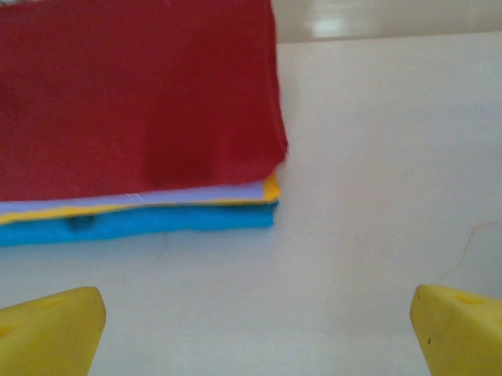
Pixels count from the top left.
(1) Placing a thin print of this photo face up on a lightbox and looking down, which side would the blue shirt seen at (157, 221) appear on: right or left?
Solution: left
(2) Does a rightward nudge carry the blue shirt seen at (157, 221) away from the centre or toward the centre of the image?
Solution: toward the centre
